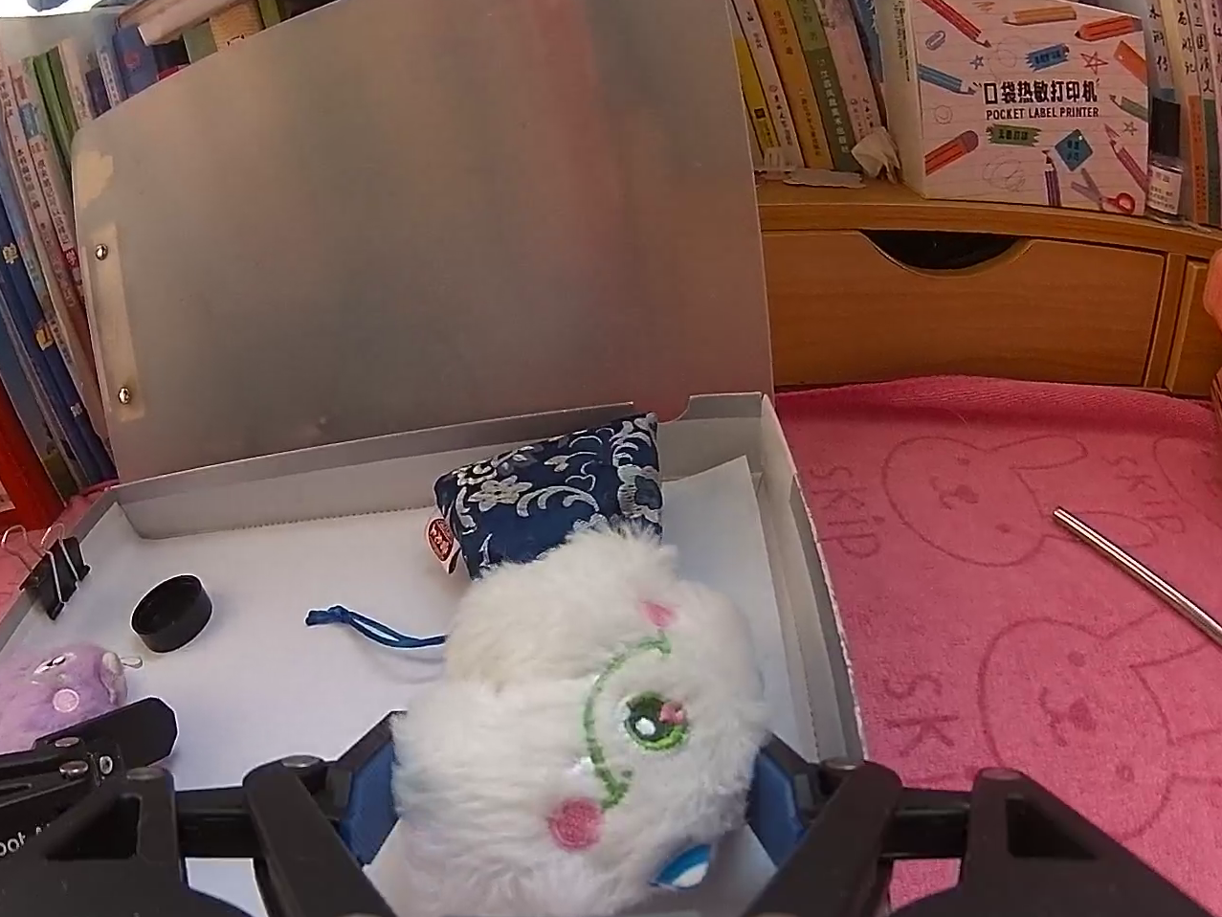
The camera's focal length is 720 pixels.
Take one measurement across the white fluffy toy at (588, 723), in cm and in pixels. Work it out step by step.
Real size ≈ 6.5 cm
Edge pixels: (395, 748), (763, 702)
Apparent size = √((763 - 395)² + (748 - 702)²) = 371 px
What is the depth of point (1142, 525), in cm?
20.0
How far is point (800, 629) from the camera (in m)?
0.176
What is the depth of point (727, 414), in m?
0.242
